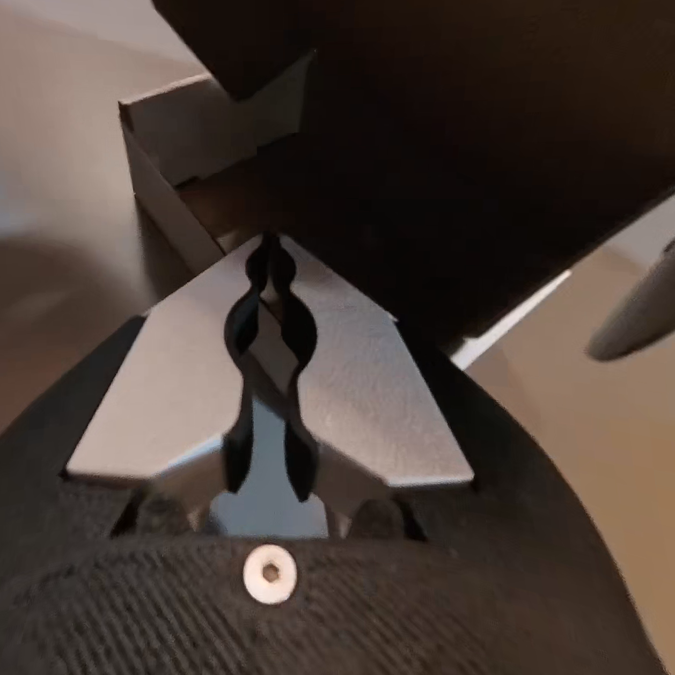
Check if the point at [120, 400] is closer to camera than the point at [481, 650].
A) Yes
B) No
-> B
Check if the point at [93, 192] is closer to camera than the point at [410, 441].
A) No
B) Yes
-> A
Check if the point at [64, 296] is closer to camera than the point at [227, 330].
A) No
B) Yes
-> A
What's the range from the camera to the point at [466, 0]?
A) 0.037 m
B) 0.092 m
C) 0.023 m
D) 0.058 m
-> B
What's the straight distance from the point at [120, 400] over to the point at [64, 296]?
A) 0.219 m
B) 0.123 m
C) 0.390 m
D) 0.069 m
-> B
